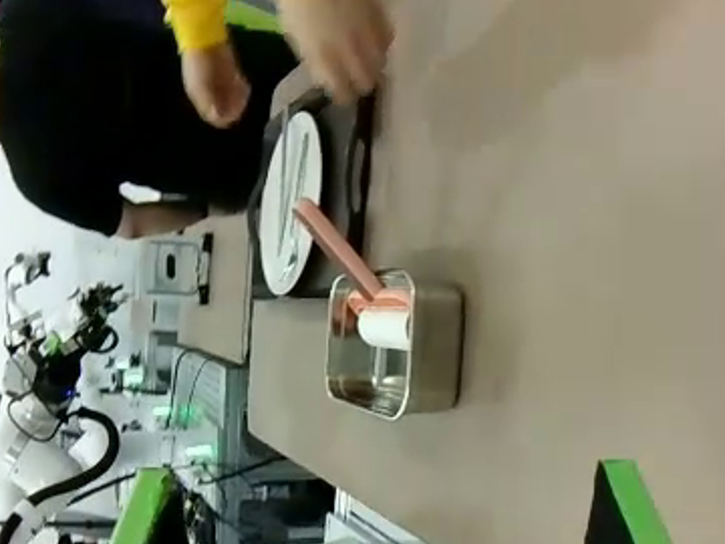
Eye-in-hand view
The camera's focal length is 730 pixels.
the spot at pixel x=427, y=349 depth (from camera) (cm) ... 58.7
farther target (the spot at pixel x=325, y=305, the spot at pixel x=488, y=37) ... spot at pixel x=325, y=305
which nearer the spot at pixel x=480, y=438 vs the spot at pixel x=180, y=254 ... spot at pixel x=480, y=438
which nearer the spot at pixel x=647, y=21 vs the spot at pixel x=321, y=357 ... spot at pixel x=647, y=21
